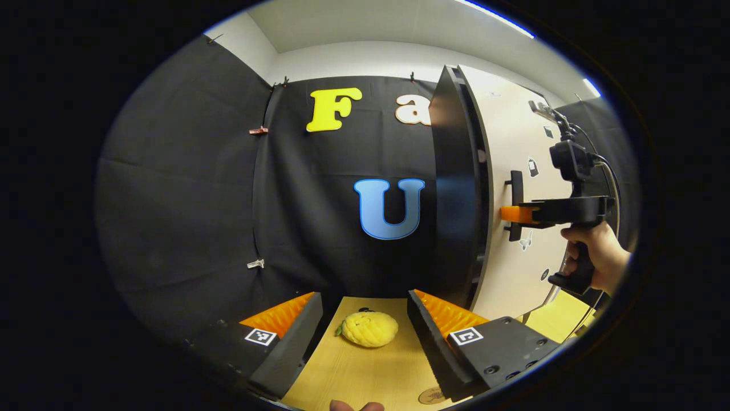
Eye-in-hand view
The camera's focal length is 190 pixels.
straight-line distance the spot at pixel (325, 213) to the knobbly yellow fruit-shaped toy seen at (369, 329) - 22.4 inches
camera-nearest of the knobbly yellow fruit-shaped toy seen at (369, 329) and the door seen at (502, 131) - the door
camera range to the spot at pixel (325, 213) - 31.5 inches
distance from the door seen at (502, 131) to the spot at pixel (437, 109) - 12.5 inches
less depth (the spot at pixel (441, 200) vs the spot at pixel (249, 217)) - the spot at pixel (441, 200)
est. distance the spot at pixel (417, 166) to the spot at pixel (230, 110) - 35.9 inches
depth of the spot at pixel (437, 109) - 20.4 inches
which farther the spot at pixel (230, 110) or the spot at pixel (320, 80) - the spot at pixel (320, 80)
